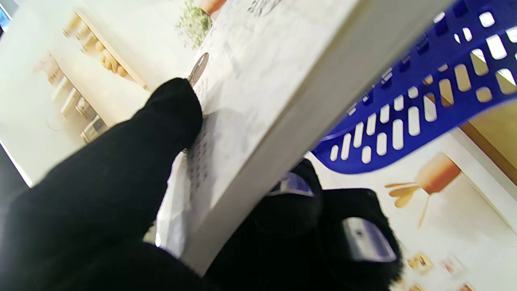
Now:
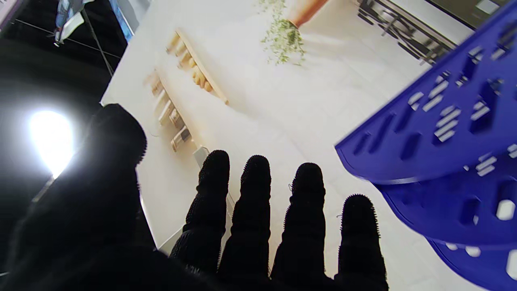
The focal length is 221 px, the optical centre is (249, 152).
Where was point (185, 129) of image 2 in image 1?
[99, 119]
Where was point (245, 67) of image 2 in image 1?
[162, 51]
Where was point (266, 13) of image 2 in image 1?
[178, 0]
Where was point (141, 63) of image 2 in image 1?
[29, 48]
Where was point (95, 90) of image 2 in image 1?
out of view
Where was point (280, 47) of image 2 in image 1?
[195, 33]
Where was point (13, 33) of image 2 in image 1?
out of view
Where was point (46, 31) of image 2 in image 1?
out of view
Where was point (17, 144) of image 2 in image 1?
out of view
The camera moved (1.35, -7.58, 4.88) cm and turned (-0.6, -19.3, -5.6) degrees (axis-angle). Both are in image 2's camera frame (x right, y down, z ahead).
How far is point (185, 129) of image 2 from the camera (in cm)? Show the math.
Match in image 1: (99, 119)
Lens distortion: small
Without the rotation = (99, 119) rotated by (0.6, 19.3, 5.6) degrees = (193, 112)
Parallax in y = 112 - 129 = -17 px
Pixels from centre = 112 - 152 = -40 px
Depth = (focal length · move down - pixels from centre · move ahead) / parallax = (221 · (-7.58) - (-40) · 4.88) / (-17) = (-1675.18 - (-195.2)) / (-17) = -1479.98 / (-17) = 87.1 cm
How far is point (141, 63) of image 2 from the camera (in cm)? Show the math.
Match in image 1: (29, 48)
Lens distortion: too large to triangulate
Depth by eye ≈ 108.4 cm
